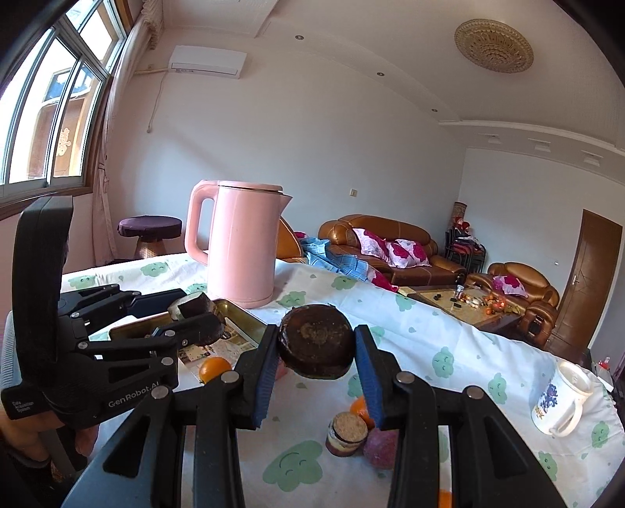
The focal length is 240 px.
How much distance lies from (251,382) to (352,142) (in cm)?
314.1

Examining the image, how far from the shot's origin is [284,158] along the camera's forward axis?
2427 millimetres

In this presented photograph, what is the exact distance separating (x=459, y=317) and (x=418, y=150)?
2914 mm

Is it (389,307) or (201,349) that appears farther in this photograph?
(389,307)

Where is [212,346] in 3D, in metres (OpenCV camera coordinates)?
(-0.145, 0.109, 0.304)

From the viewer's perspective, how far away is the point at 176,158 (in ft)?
6.274

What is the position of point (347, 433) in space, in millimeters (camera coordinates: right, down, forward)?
(29, 149, 180)

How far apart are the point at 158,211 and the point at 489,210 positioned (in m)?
4.961

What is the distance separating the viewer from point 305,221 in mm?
2789

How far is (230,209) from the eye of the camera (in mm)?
383

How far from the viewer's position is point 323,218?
9.472 ft

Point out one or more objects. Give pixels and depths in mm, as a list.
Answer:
- browned eggplant slice (316,340): 106 mm

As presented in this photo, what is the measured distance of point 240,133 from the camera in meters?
2.117

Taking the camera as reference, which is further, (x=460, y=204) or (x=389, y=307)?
(x=460, y=204)

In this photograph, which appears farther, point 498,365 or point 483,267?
point 483,267

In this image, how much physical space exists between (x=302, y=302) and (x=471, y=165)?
4898 mm

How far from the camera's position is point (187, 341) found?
0.142 meters

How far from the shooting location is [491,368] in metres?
0.313
